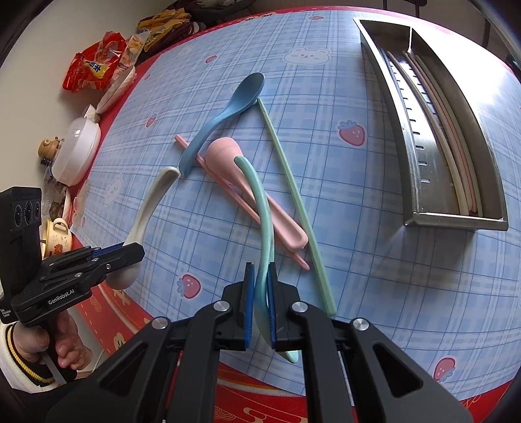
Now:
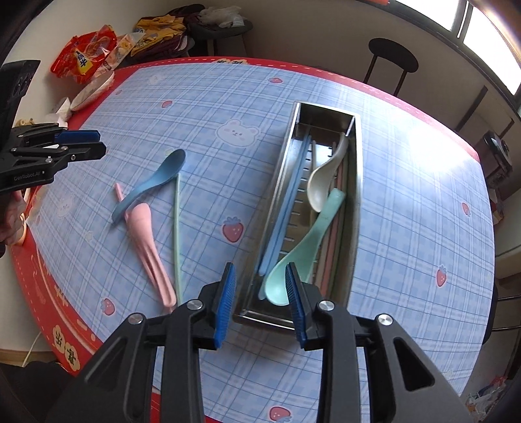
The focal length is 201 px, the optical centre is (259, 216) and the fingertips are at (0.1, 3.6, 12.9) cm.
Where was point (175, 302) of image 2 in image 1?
[306, 237]
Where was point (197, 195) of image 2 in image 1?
[292, 110]
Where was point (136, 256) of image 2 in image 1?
[226, 199]
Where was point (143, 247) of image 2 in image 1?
[235, 179]
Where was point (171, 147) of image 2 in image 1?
[236, 83]
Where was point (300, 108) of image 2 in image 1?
[360, 25]
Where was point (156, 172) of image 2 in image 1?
[229, 104]
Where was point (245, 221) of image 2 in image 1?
[362, 122]
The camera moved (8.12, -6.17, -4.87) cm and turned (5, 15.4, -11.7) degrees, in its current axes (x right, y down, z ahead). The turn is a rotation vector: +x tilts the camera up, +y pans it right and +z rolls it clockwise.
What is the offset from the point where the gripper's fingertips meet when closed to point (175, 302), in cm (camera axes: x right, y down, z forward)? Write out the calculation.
In image 1: (306, 237)
Lens distortion: too large to triangulate
Depth ~ 18.8 cm
Right of the camera ~ -9.0 cm
Down from the camera ~ 9.2 cm
Offset = (right, down, depth) - fingertips = (-9.0, 9.2, 18.8) - (0.1, 3.6, 12.9) = (-9.1, 5.6, 5.9) cm
Between the fingers? no
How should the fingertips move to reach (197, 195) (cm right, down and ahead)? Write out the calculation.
In image 1: (292, 110)
Lens distortion: too large to triangulate
Depth ~ 24.7 cm
Right of the camera ~ -7.9 cm
Down from the camera ~ -2.7 cm
Offset = (right, down, depth) - fingertips = (-7.9, -2.7, 24.7) - (0.1, 3.6, 12.9) = (-8.0, -6.3, 11.8) cm
Between the fingers? no
